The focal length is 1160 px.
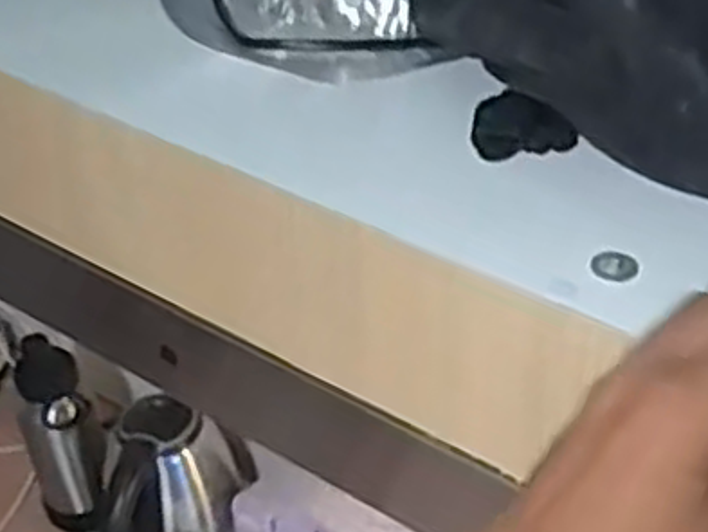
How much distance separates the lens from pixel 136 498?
3.775 ft

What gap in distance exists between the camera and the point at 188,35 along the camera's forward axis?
66.0 cm

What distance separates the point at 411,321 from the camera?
0.546 metres

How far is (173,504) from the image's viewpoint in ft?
3.971

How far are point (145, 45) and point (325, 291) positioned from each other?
192 mm

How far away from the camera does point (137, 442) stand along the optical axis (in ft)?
3.719

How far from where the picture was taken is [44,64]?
0.667 metres

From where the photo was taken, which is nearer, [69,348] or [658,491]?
[658,491]

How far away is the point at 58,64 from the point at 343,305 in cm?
22.9

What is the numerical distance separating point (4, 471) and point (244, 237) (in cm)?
91.6

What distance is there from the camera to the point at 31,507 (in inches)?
52.89

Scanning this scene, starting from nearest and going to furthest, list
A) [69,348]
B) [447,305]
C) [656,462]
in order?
[656,462]
[447,305]
[69,348]

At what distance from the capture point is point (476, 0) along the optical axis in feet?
1.797

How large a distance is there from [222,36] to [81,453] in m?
0.729

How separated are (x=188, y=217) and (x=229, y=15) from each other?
0.425 feet

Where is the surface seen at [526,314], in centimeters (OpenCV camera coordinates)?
(7.3, 2.1, 49.0)

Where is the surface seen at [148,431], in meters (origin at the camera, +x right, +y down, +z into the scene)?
(-0.206, 0.167, 1.154)

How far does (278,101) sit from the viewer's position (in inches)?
24.53

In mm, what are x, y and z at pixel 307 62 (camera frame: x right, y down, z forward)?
(-25, -109, 637)

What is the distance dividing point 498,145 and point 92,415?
0.797 metres

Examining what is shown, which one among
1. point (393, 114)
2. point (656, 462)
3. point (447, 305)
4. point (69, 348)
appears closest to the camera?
point (656, 462)

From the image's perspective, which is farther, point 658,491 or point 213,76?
point 213,76

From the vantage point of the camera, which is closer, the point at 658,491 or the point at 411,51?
the point at 658,491
